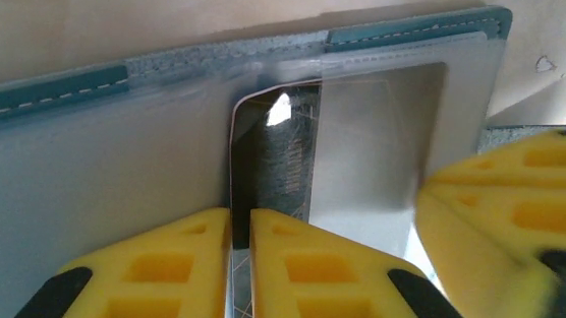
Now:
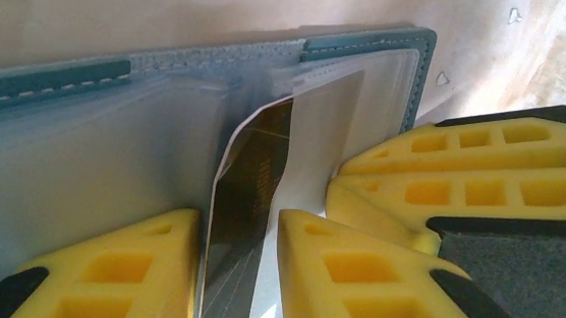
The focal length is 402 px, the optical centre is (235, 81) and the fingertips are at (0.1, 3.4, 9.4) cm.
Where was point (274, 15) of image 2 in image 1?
[315, 1]
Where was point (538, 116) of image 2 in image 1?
out of view
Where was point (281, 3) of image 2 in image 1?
out of view
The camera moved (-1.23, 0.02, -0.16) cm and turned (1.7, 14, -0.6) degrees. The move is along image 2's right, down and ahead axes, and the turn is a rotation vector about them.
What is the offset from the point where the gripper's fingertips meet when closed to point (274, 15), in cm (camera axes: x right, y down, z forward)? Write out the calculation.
In image 1: (315, 1)
Lens distortion: small
With the camera's turn undone = (315, 1) rotated by (-1.7, -14, 0.6) degrees = (216, 15)
Shift in x = 216 - 274 = -58 px
Pixels from centre = 216 - 235 = -19 px
Depth = (focal length * move right - pixels from centre * move ahead) / shift = (402 * (-1.23) - (-19) * (-0.16)) / (-58) = (-494.46 - 3.04) / (-58) = -497.5 / (-58) = 8.6 cm
Right of the camera = (x - centre x) * depth / focal length = (274 - 235) * 8.6 / 402 = 0.8 cm
Down from the camera = (y - centre y) * depth / focal length = (15 - 81) * 8.6 / 402 = -1.4 cm
Offset = (right, down, depth) - fingertips = (0.8, -1.4, 8.6) - (0.1, 3.4, 9.4) = (0.7, -4.8, -0.8) cm
Between the fingers? no
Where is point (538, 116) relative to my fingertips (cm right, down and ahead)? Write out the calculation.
In image 1: out of view, so can't triangulate
Estimated depth ≈ 11.1 cm
Right of the camera = (x - centre x) * depth / focal length = (538 - 235) * 11.1 / 402 = 8.4 cm
Down from the camera = (y - centre y) * depth / focal length = (116 - 81) * 11.1 / 402 = 1.0 cm
Offset = (right, down, depth) - fingertips = (8.4, 1.0, 11.1) - (0.1, 3.4, 9.4) = (8.3, -2.4, 1.7) cm
Between the fingers? no
